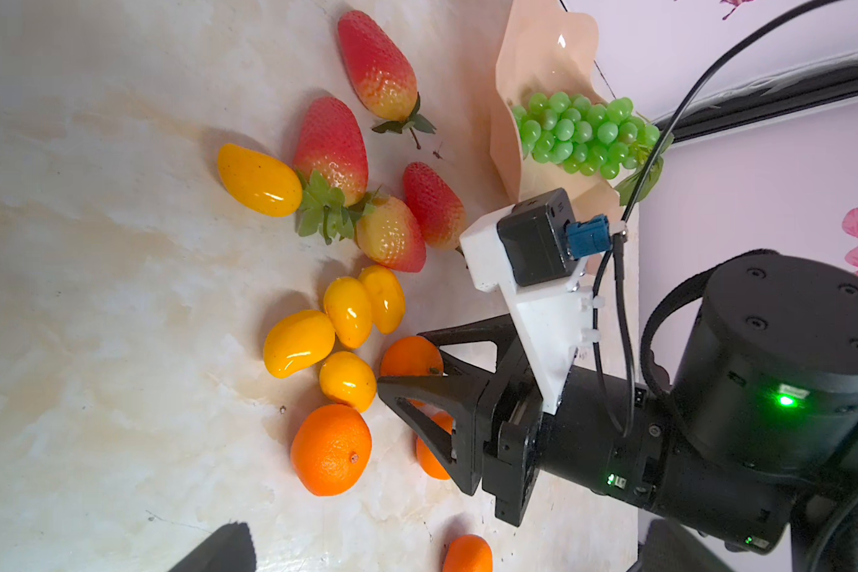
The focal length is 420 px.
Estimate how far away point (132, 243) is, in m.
0.165
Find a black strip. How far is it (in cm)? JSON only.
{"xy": [837, 84], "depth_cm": 68.2}
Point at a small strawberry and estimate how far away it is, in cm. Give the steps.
Location: (379, 69)
Edges: (357, 93), (411, 67)
Apparent span = √((411 - 357)² + (93 - 67)²) = 60 px
Physical span ≈ 3.6 cm
Depth = focal length × physical span / apparent span = 420 × 3.6 / 60 = 25.2 cm
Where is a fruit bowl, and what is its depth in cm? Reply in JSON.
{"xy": [552, 40], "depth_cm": 40.6}
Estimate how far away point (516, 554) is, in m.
0.387
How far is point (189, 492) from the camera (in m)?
0.178
